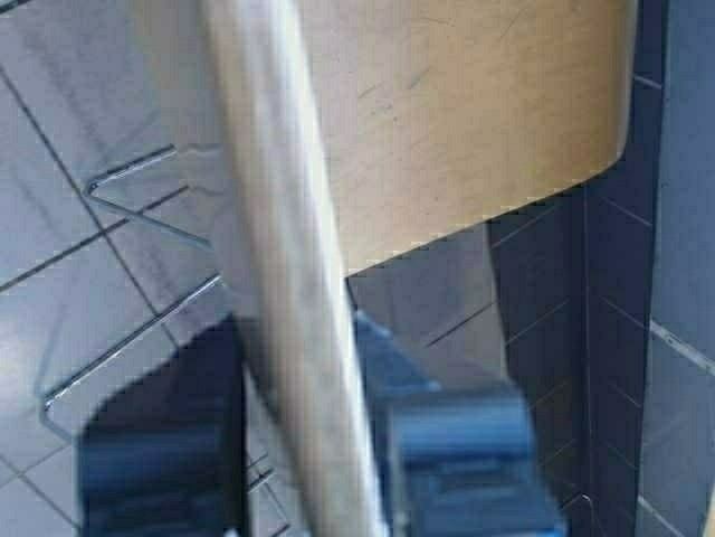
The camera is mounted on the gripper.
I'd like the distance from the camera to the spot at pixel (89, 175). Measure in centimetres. 83.9 centimetres
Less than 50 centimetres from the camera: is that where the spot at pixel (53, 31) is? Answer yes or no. No
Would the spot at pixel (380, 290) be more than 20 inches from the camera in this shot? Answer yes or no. Yes
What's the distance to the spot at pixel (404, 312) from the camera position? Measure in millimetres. 1238 millimetres
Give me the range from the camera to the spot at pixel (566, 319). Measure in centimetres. 150.1 centimetres
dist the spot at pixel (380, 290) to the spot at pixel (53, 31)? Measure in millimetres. 612 millimetres
